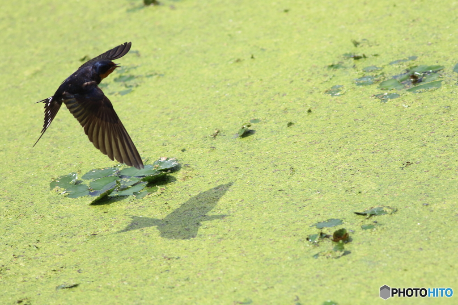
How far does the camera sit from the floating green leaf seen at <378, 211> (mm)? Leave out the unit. 865
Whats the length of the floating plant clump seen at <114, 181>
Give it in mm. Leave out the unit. 180
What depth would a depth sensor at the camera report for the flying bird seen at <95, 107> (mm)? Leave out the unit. 978
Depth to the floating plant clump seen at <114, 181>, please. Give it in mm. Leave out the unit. 1024
